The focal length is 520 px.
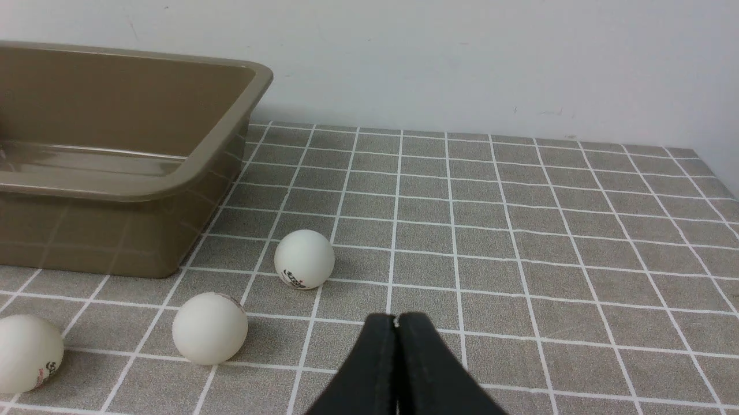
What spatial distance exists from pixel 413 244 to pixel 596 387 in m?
0.163

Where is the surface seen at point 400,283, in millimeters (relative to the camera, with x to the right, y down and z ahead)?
(14, 47, 370)

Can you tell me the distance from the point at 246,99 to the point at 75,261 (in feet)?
0.527

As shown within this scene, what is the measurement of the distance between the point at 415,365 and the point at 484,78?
49.0 cm

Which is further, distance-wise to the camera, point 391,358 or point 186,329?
point 186,329

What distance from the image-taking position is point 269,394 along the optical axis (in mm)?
290

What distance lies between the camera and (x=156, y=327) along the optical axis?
1.071 feet

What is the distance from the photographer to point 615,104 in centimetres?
55.4

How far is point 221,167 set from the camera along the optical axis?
1.308 ft

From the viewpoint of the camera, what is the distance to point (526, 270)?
0.389 meters

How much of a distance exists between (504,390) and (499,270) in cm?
10.8

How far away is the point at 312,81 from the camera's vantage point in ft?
1.795

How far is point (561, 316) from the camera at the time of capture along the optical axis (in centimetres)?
35.1

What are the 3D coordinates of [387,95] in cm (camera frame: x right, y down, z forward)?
(0.8, -12.8, 55.4)

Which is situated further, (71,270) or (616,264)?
(616,264)

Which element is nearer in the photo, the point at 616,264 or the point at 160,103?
the point at 616,264

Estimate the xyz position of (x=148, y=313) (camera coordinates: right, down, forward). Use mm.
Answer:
(-148, 62, 335)

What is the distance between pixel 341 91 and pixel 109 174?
0.237 metres

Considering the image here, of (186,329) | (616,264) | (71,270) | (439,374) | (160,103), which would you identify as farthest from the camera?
(160,103)

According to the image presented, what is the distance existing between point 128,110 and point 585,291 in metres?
0.410

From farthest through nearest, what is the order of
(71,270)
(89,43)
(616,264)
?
(89,43), (616,264), (71,270)

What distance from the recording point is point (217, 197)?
412mm

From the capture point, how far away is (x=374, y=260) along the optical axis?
1.278 ft
